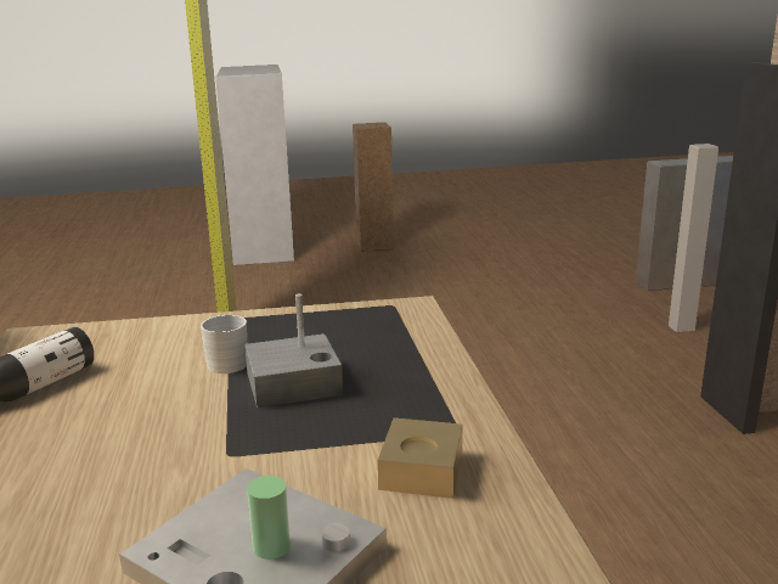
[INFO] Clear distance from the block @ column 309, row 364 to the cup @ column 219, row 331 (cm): 1.0
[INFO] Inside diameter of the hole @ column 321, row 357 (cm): 2.5
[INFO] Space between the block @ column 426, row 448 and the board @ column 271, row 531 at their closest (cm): 6.1
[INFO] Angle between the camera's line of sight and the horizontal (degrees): 21
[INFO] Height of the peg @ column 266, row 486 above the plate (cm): 5.6
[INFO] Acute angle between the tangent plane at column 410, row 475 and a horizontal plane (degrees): 90
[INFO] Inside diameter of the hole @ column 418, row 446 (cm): 3.4
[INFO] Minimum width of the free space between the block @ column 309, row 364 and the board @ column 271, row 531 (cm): 14.7
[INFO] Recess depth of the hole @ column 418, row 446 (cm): 0.4
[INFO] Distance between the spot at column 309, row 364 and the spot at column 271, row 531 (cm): 30.1
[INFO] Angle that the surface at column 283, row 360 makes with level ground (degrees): 0
